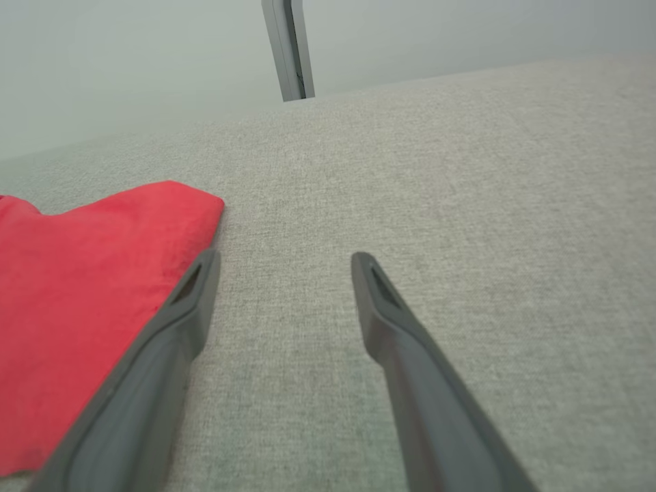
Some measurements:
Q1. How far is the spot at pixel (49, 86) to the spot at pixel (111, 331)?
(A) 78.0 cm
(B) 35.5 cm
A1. (A)

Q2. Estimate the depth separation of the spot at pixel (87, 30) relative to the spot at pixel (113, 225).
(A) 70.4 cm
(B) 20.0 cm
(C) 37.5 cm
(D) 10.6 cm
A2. (C)

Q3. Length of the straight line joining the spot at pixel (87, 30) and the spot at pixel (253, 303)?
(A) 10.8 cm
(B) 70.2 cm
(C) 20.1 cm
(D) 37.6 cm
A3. (B)

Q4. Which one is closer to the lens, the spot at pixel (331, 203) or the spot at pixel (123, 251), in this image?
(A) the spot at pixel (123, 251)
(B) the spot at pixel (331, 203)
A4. (A)

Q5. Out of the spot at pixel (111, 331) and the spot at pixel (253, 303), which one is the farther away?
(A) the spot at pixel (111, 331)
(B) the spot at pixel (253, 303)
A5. (B)

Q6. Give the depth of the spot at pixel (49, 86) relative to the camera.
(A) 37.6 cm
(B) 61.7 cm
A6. (B)

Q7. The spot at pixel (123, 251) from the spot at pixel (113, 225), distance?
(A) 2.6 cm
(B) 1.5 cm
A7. (A)

